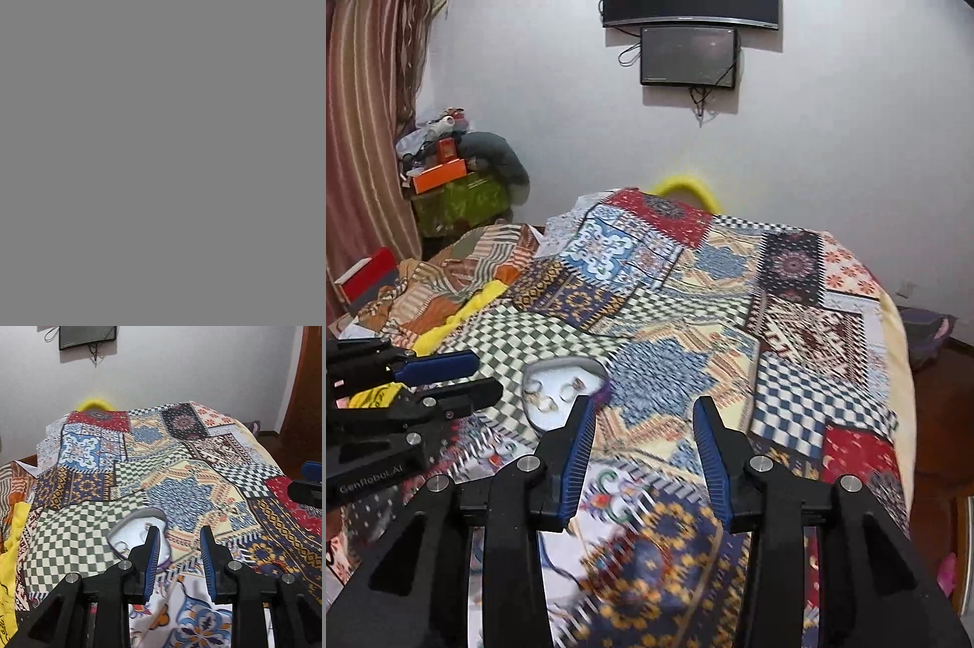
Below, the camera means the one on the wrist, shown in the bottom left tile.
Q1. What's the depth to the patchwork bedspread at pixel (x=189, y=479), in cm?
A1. About 37.0 centimeters.

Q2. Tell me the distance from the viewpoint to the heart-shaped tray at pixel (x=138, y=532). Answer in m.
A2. About 0.271 meters.

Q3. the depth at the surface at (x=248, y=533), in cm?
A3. About 25.1 centimeters.

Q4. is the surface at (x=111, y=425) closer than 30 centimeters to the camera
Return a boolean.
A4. False

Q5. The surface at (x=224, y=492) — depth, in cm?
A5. About 31.2 centimeters.

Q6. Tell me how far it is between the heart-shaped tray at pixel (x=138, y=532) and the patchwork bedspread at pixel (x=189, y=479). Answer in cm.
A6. About 16.1 centimeters.

